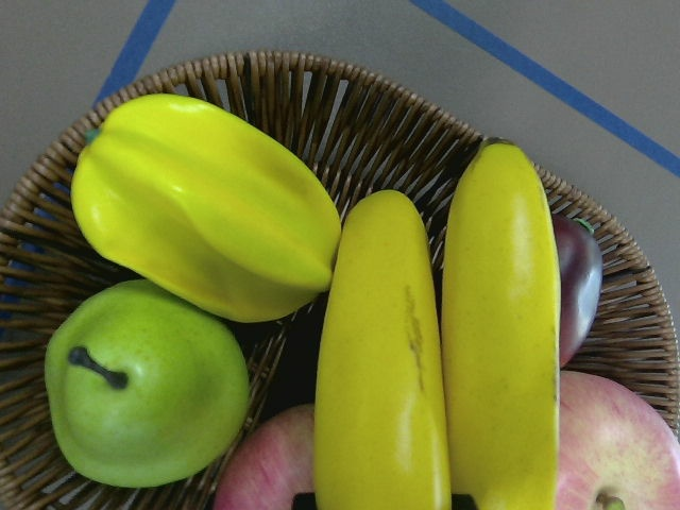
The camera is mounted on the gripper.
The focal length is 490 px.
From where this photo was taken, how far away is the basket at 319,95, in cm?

I'd estimate 20.4 centimetres.

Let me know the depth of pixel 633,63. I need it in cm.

That's 27.6 centimetres.

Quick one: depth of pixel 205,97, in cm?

Depth: 19.3 centimetres.

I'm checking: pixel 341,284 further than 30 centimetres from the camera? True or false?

false

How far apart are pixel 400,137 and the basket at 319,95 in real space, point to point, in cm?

roughly 4.0 centimetres

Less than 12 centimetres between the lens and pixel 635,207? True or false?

false

